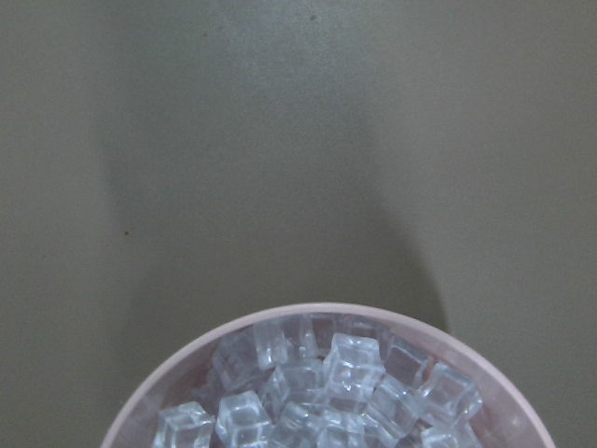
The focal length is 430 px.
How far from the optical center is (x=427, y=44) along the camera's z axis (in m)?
0.262

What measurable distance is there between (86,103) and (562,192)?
0.298 meters

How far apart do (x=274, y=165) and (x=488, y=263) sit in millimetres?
145

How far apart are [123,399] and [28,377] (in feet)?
0.206

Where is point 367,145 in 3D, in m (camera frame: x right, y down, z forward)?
(0.041, -0.048, 0.265)

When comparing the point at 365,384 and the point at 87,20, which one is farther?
the point at 87,20

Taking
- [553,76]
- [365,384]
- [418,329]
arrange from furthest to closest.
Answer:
1. [553,76]
2. [365,384]
3. [418,329]

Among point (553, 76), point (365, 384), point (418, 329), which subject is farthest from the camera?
point (553, 76)

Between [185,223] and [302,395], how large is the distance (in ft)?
0.414

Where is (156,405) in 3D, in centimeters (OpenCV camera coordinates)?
(-6.8, 8.7, 20.4)

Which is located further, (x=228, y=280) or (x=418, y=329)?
(x=228, y=280)

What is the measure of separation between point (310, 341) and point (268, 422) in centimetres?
4.5

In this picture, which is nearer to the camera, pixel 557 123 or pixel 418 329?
pixel 418 329

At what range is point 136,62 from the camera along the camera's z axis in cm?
26.6

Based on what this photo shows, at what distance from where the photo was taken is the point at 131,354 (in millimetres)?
272

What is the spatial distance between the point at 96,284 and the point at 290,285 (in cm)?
12.2

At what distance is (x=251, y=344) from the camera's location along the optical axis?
0.675ft

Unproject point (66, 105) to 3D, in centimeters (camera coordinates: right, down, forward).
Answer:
(-14.5, -7.3, 26.8)

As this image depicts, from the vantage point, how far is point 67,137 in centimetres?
26.8

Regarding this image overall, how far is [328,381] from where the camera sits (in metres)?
0.205

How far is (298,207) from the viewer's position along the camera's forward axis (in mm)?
267

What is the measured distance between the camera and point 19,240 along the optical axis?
0.271 metres

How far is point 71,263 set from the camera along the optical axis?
10.68 inches
